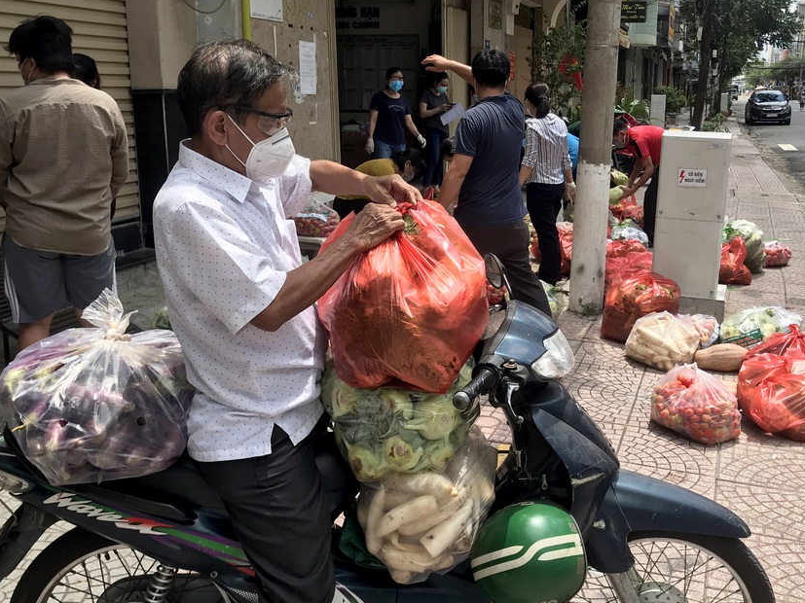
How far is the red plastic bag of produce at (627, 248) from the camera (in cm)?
722.3
